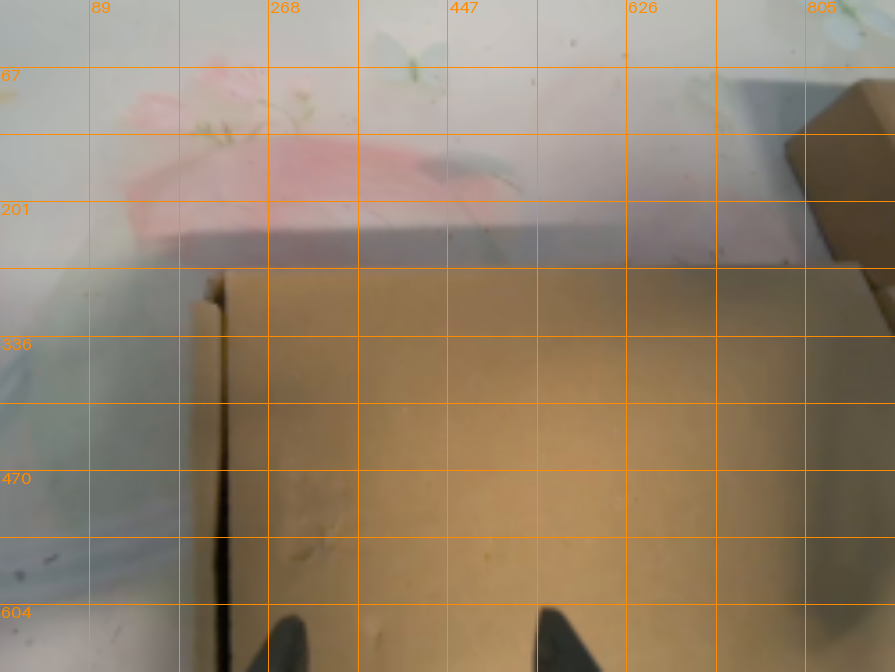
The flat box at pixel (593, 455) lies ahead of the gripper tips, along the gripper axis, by 81 mm.
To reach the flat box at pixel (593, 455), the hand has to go right.
